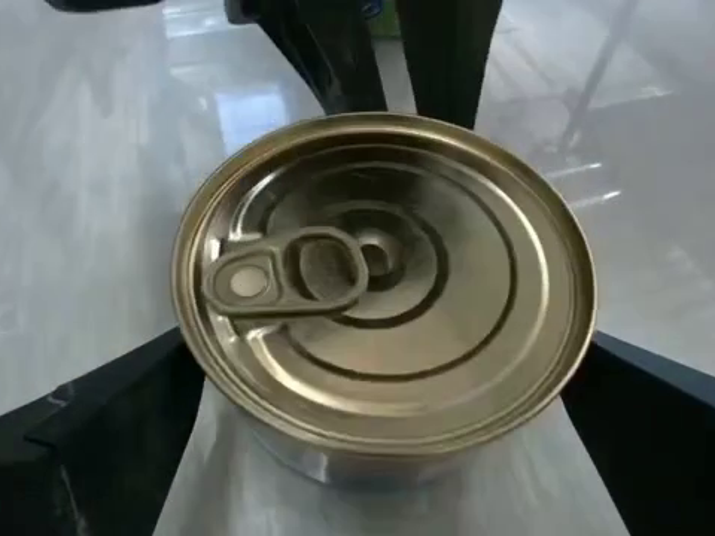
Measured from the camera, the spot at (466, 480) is 12.2 cm away.
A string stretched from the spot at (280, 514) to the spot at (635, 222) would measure 15.2 cm.
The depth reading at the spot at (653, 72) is 23.1 cm.
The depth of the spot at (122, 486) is 7.1 cm.
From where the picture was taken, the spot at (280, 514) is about 11.6 cm away.
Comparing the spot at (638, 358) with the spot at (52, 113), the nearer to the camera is the spot at (638, 358).
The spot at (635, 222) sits 17.5 cm from the camera.
